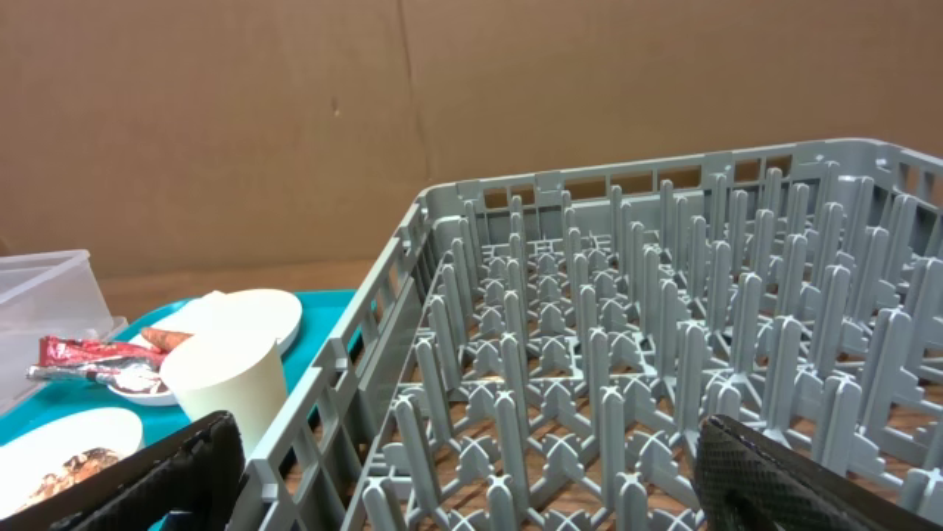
If you want to line up with the plate at (106, 427), is it a left or a right move? left
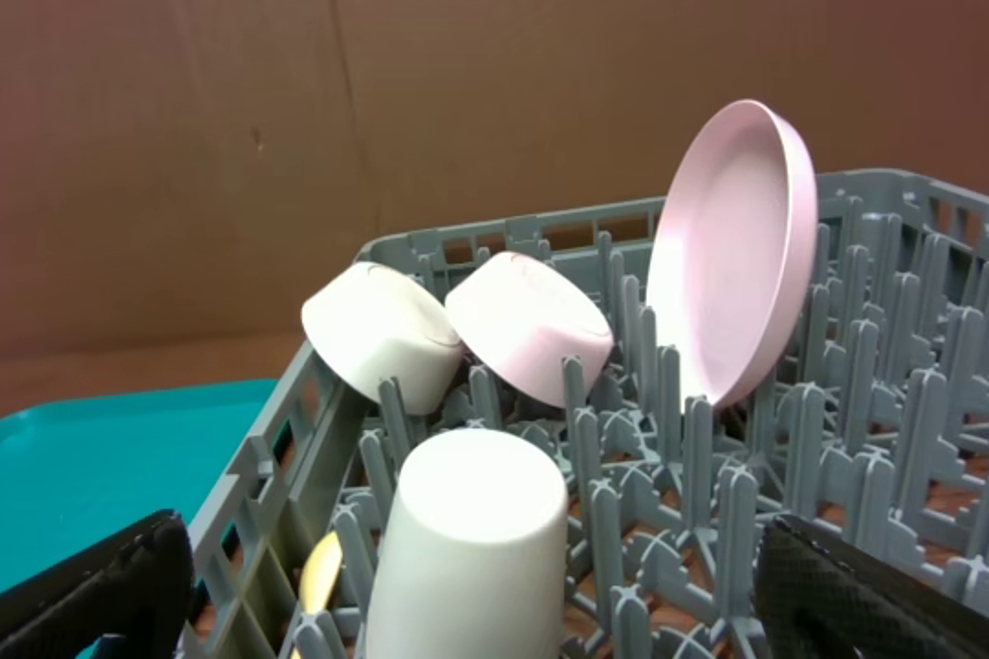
If you want to line up with the pink bowl at (737, 229), is it a left or a right move? right
